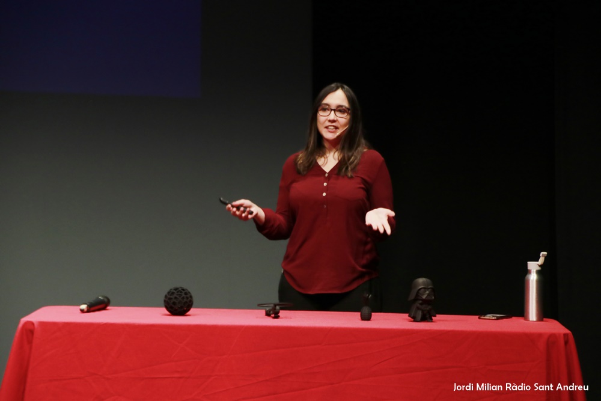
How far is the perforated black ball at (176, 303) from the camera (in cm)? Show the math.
Edges: (163, 301), (193, 301)
True size: about 12.1 cm
Size in the image = 193 - 163 = 30 px
Focal length: about 1620 px
Depth = focal length * true size / size in the image = 1620 * 12.1 / 30 = 653.4 cm
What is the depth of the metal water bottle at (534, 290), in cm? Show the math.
Edges: (541, 251), (537, 321)
True size: about 27.8 cm
Size in the image = sqrt((541 - 537)^2 + (321 - 251)^2) = 70 px
Depth = focal length * true size / size in the image = 1620 * 27.8 / 70 = 643.4 cm
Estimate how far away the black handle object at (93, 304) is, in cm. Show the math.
Edges: (79, 307), (110, 300)
True size: about 12.9 cm
Size in the image = sqrt((110 - 79)^2 + (307 - 300)^2) = 32 px
Depth = focal length * true size / size in the image = 1620 * 12.9 / 32 = 653.1 cm
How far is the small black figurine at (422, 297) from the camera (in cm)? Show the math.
Edges: (421, 277), (422, 321)
True size: about 17.3 cm
Size in the image = sqrt((422 - 421)^2 + (321 - 277)^2) = 44 px
Depth = focal length * true size / size in the image = 1620 * 17.3 / 44 = 637.0 cm
